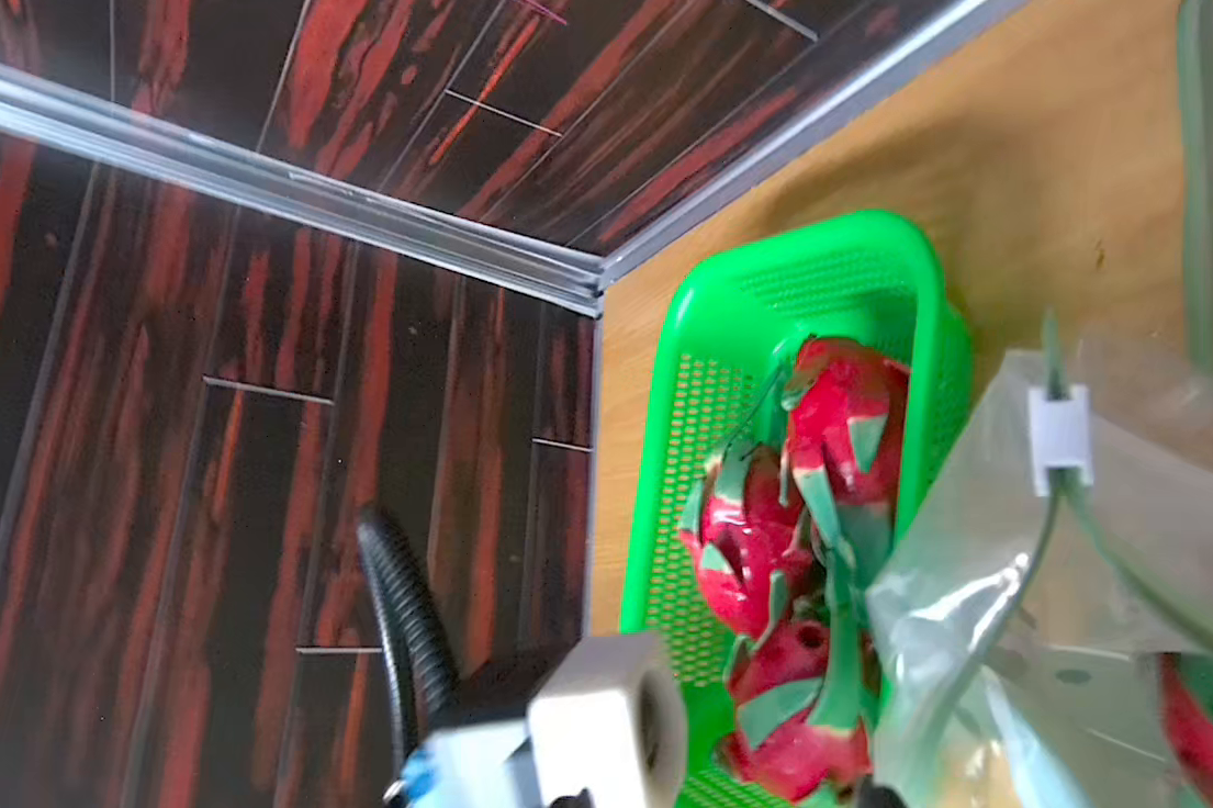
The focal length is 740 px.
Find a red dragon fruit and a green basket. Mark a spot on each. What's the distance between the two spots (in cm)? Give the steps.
Red dragon fruit: pixel (743, 524), depth ~ 48.8 cm
Green basket: pixel (846, 277), depth ~ 49.4 cm
Difference across the image ~ 16.8 cm
Depth difference = 49.4 - 48.8 = 0.6 cm
Distance = sqrt(difference across the image**2 + depth difference**2) = sqrt(16.8**2 + 0.6**2) = 16.8 cm
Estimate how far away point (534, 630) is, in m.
0.854
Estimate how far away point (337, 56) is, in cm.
59.5
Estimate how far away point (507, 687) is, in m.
0.159
